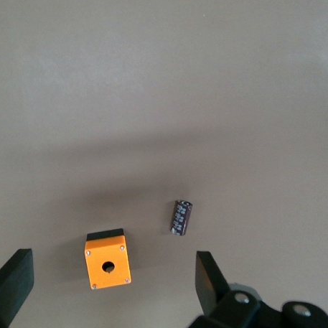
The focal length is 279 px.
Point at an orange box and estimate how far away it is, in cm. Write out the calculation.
Position in the image: (106, 260)
Endpoints: (102, 232), (111, 286)
Size in pixels = √((111 - 102)² + (286 - 232)²) = 55 px
True size ≈ 9.7 cm
Distance from the camera = focal length × true size / size in pixels = 279 × 9.7 / 55 = 49.2 cm
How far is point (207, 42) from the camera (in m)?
0.489
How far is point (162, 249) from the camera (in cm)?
56.2
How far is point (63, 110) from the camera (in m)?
0.485
